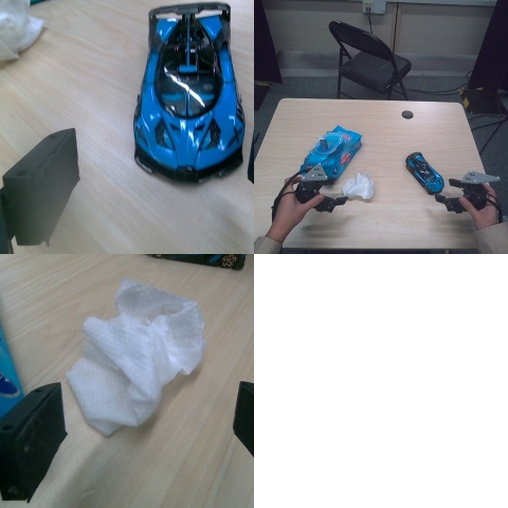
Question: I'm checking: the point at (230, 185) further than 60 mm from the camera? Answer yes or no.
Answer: yes

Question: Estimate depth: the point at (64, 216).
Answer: Relative to the camera, the point at (64, 216) sits at a depth of 140 mm.

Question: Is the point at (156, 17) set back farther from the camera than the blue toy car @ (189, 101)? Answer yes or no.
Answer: yes

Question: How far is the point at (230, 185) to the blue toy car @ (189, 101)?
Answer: A string stretched from the point at (230, 185) to the blue toy car @ (189, 101) would measure 56 mm.

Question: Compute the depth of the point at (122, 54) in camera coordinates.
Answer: In this image, the depth of the point at (122, 54) is roughly 223 mm.

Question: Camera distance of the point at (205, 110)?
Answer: The distance between the lens and the point at (205, 110) is 134 mm.

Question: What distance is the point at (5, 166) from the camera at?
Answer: The distance between the camera and the point at (5, 166) comes out to 171 mm.

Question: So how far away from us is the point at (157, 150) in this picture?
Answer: The distance from the camera to the point at (157, 150) is 134 mm.

